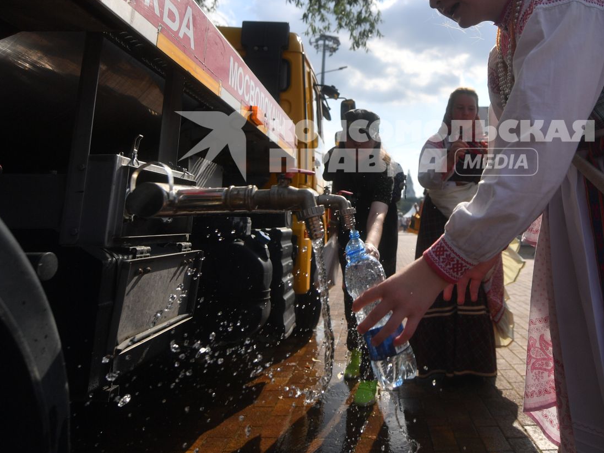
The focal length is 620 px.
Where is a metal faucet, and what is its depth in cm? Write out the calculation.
Location: (226, 202)
Opposite edges: (126, 196), (348, 205)
Span in pixels = sqrt((348 - 126)**2 + (205 - 196)**2) = 222 px
Actual span ~ 45.4 cm
Distance from the camera = focal length * actual span / span in pixels = 620 * 45.4 / 222 = 126.8 cm
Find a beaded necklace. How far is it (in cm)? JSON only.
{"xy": [509, 55], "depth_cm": 115.6}
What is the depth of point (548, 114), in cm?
93.2
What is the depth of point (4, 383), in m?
0.785
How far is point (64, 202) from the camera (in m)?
1.310
